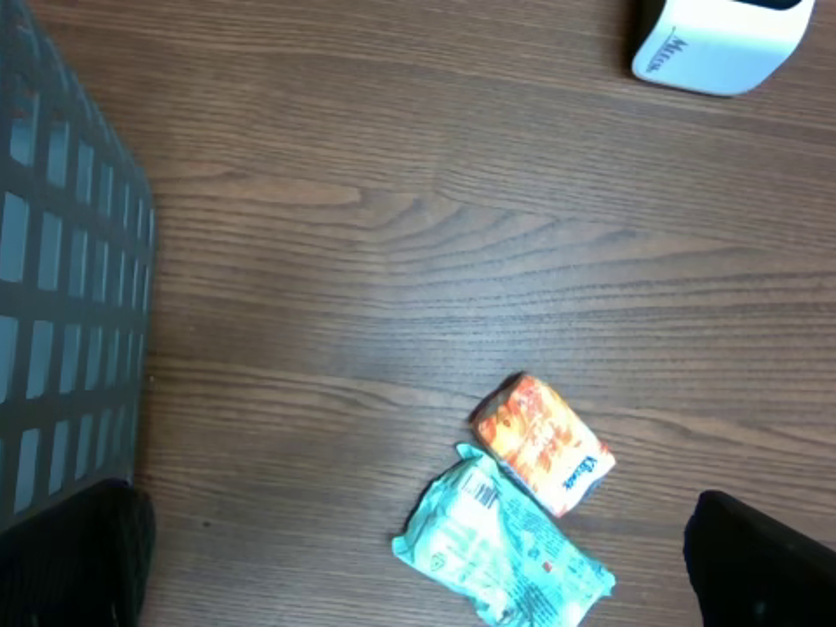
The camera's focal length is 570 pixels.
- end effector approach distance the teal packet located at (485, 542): 0.17 metres
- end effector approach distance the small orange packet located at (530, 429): 0.20 metres
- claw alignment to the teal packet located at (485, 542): Right: 0.04 metres / down: 0.20 metres
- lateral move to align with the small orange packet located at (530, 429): Right: 0.07 metres
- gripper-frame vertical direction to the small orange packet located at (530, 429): Down
